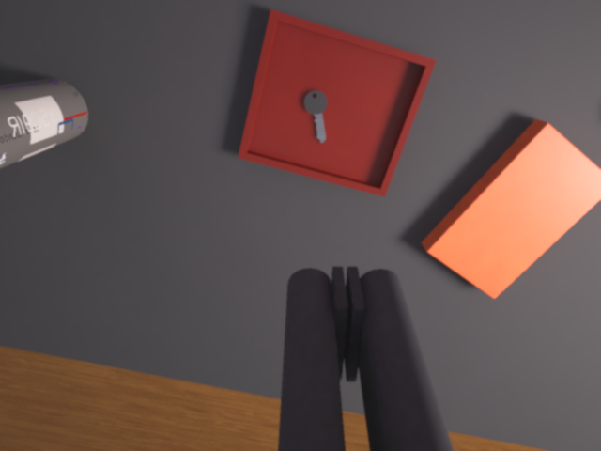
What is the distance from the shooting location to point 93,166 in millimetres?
397

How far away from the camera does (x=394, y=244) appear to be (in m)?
0.43

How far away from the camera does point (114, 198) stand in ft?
1.35

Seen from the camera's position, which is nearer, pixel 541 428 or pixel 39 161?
pixel 39 161

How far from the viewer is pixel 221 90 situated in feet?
1.21

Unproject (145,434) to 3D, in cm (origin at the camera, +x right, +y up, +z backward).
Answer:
(-52.1, -70.0, -139.7)

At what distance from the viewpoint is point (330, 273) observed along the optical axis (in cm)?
44.4

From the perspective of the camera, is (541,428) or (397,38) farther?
(541,428)

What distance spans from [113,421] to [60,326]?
110.2 cm

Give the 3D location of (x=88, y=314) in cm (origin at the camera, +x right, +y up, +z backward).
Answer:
(-23.6, -9.9, -46.4)

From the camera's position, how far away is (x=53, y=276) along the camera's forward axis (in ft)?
1.46

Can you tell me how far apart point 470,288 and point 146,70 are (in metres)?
0.39

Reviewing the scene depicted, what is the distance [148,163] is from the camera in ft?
1.30

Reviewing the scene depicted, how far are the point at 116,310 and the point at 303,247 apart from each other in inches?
8.71

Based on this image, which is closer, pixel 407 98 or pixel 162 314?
pixel 407 98

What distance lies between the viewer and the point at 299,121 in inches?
14.87

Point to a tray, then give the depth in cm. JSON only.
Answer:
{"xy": [353, 114], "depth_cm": 37.5}

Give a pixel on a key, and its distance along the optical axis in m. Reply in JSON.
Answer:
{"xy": [316, 110], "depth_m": 0.371}

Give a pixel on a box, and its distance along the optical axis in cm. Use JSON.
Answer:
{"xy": [516, 209], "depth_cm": 39.2}

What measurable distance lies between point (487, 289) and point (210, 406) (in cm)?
116.0

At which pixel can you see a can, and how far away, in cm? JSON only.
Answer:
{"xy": [38, 117], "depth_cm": 30.3}
